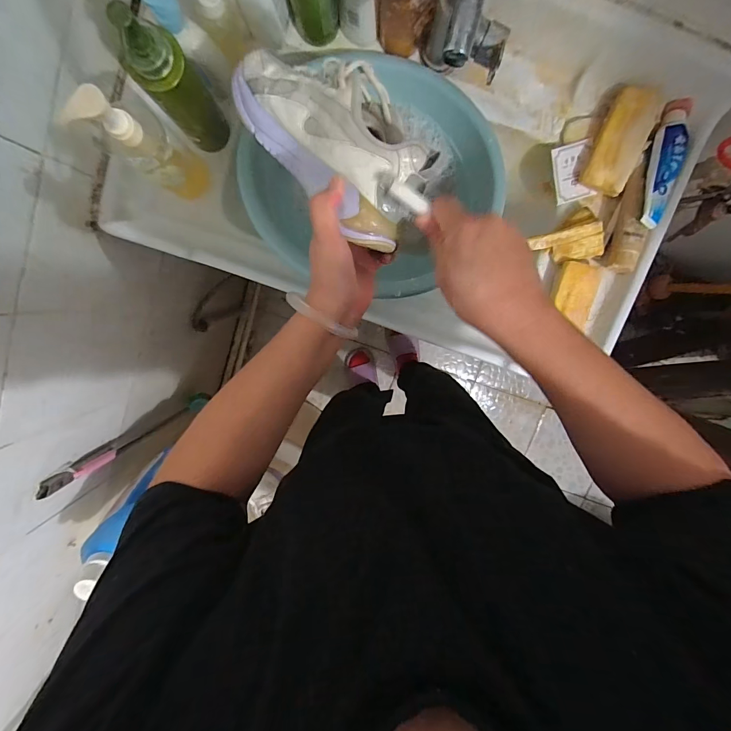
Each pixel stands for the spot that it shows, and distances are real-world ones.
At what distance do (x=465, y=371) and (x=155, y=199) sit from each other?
114.7cm

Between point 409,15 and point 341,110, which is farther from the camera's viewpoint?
point 409,15

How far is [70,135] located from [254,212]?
245 millimetres

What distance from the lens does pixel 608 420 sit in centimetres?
29.6

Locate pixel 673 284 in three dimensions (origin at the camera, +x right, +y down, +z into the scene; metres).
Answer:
(1.001, -0.262, 1.191)

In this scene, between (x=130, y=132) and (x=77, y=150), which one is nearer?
(x=130, y=132)

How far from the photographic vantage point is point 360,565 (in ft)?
2.07

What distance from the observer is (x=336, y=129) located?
12.00 inches

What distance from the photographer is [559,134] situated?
0.55m

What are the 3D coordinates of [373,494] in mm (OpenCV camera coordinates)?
(16, 246, 699)

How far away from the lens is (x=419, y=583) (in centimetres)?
58.1

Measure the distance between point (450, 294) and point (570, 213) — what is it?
0.40 m

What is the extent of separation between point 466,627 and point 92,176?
82.4cm

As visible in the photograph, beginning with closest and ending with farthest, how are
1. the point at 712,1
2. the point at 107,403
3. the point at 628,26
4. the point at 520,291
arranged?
the point at 520,291
the point at 712,1
the point at 628,26
the point at 107,403

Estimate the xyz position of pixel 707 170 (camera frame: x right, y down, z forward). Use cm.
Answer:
(51.9, -29.5, 55.6)

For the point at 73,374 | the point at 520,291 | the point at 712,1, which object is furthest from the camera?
the point at 73,374

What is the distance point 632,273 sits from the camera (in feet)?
1.80

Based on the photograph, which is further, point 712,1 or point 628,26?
point 628,26

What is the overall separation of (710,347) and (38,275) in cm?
179.5

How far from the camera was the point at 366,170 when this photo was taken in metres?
0.30

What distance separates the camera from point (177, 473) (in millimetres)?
325

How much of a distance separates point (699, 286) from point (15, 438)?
5.577ft

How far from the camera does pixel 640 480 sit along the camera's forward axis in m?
0.32
